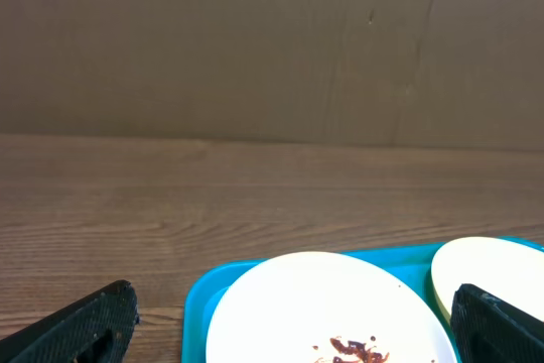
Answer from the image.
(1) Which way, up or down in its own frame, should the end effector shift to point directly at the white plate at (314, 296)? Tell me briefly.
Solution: Go down.
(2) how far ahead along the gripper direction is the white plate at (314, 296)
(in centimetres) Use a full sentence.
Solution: The white plate at (314, 296) lies ahead of the gripper tips, along the gripper axis, by 15.2 centimetres.
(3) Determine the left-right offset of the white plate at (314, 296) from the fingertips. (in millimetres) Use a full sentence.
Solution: In the left-right direction, the white plate at (314, 296) is displaced from the claw by 20 millimetres to the right.
